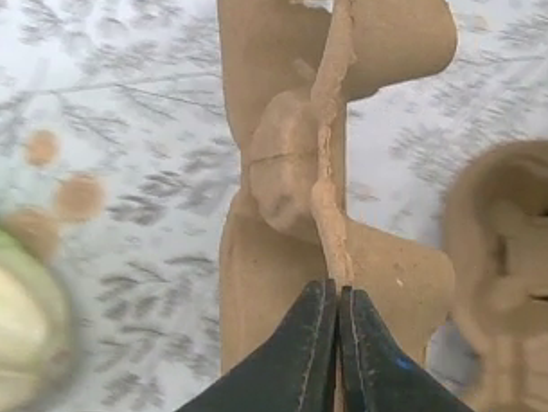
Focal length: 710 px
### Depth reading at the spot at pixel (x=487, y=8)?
approximately 15.6 inches

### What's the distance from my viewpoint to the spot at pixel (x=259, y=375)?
approximately 3.7 inches

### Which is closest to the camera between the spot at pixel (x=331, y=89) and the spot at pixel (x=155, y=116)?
the spot at pixel (x=331, y=89)

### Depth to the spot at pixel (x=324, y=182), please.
approximately 5.9 inches

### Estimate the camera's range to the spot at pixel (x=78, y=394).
approximately 16.3 inches

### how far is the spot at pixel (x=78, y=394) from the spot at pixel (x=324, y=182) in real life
approximately 12.3 inches

